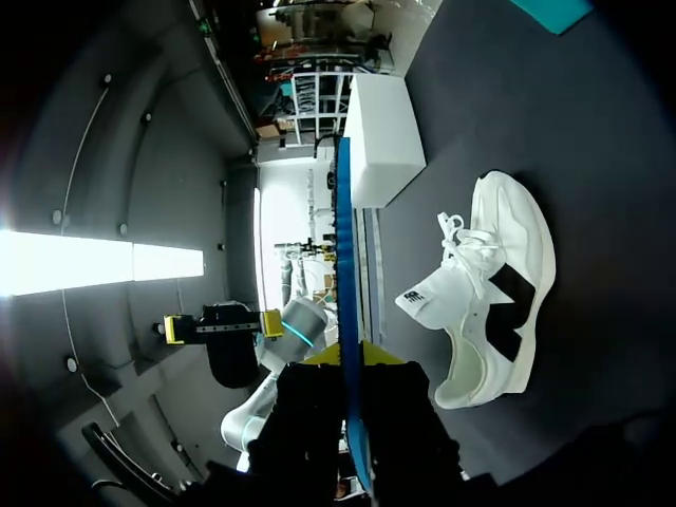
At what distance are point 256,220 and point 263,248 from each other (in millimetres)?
664

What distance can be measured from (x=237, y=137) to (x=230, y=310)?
491.0cm

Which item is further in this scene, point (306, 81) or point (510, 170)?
point (306, 81)

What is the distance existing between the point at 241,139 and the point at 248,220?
182.5cm

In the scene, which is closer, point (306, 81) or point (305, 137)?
point (306, 81)

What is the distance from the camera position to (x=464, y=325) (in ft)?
0.624

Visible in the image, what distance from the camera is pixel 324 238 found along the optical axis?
4.058 metres

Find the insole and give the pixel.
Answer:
(346, 264)

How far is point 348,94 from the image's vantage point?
331.5 cm

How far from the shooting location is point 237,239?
445.3 cm

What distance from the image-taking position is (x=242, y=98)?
9.964 ft

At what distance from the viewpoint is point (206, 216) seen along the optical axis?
3643 millimetres

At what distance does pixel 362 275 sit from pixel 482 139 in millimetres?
1216

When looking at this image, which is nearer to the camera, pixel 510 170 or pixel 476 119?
pixel 510 170

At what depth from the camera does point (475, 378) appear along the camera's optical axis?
20.9 centimetres

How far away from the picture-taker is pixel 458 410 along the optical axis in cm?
34.5

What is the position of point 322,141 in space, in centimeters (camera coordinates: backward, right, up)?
(-345.2, -53.8, 207.3)

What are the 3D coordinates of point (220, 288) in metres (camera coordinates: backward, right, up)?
(-4.135, -2.866, -0.621)
